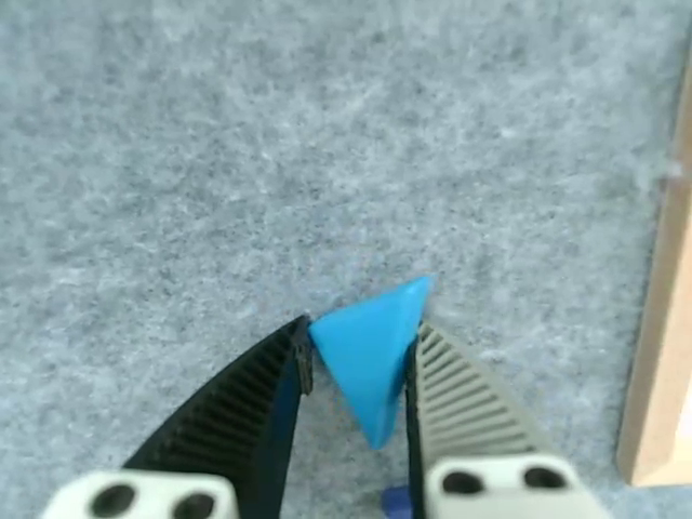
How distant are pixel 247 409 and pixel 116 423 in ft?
0.17

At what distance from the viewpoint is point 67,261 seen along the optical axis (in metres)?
0.10

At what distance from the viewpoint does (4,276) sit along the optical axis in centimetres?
10.4

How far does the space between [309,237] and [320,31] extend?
0.04 m

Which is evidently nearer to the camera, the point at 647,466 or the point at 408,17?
the point at 408,17

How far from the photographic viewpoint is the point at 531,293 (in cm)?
10.7

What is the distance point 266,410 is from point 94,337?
0.153ft

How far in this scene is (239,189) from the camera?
0.10 meters

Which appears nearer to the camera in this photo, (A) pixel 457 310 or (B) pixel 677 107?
(B) pixel 677 107

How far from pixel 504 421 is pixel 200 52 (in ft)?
0.27

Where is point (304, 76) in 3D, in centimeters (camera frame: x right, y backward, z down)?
(-0.7, -8.5, -3.2)

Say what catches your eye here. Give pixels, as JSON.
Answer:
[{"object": "light-blue triangle", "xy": [368, 362]}]

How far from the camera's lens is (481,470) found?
74 mm

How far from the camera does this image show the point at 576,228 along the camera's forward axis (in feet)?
0.33

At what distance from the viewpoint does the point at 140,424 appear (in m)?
0.12

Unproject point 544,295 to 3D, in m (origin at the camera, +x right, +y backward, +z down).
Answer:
(0.043, -0.107, 0.008)

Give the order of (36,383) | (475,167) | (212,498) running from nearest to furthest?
1. (212,498)
2. (475,167)
3. (36,383)

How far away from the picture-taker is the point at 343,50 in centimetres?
8.3
